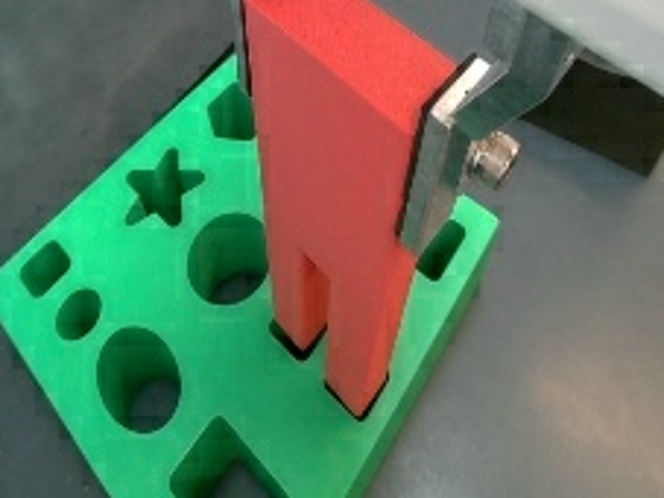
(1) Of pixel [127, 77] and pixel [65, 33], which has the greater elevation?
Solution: Pixel [65, 33]
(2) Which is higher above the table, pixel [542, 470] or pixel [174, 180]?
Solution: Pixel [174, 180]
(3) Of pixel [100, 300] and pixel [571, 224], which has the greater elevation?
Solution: Pixel [100, 300]
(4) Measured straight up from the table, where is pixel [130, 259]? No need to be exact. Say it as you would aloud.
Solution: Five centimetres
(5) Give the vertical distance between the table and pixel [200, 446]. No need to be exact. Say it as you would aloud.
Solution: Four centimetres
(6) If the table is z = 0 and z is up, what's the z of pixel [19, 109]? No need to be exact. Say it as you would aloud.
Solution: Six centimetres
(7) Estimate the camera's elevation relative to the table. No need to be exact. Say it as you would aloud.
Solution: Twenty-seven centimetres
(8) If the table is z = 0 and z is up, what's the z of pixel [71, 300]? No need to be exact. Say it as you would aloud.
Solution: Five centimetres
